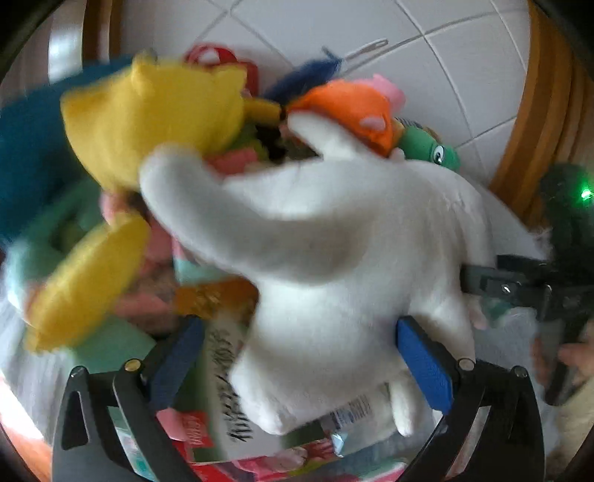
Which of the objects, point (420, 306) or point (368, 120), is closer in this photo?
point (420, 306)

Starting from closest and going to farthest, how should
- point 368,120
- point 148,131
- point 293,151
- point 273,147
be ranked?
point 148,131
point 368,120
point 293,151
point 273,147

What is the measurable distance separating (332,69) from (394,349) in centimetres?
42.5

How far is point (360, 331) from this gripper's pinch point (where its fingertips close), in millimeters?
42

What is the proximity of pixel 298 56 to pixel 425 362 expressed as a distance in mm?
759

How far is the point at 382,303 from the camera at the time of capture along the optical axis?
104 millimetres

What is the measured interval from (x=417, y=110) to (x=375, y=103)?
54.5 centimetres

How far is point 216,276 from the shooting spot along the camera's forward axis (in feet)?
0.516

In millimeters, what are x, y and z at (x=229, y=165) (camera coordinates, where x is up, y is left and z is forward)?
(88, 70, 219)

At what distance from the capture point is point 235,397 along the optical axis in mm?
111

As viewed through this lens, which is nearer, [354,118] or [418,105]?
[354,118]

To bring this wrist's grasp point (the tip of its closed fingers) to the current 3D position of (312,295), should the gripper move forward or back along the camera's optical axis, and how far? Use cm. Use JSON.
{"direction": "back", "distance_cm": 2.3}

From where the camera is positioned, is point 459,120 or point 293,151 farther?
point 459,120

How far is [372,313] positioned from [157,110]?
0.193 meters

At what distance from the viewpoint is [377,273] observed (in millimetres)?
105

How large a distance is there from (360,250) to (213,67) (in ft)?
2.059

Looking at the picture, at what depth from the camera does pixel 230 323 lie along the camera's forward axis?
0.143 m

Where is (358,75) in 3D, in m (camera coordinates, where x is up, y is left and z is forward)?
(0.531, -0.186, 0.523)

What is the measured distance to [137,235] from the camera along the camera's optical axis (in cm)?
12.7

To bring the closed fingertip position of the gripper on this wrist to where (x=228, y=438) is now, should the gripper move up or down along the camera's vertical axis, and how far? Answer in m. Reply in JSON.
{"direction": "down", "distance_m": 0.075}

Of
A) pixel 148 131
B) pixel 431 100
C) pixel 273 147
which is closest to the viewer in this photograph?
pixel 148 131

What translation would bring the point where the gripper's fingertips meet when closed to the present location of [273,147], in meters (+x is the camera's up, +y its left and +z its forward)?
(0.175, 0.031, 0.154)

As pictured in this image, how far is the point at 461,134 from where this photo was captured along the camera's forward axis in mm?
576

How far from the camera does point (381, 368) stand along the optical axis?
0.104 m

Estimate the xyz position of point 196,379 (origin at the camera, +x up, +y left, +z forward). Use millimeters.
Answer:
(-80, 63, 116)

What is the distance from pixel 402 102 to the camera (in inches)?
10.30

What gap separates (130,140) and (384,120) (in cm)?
24.5
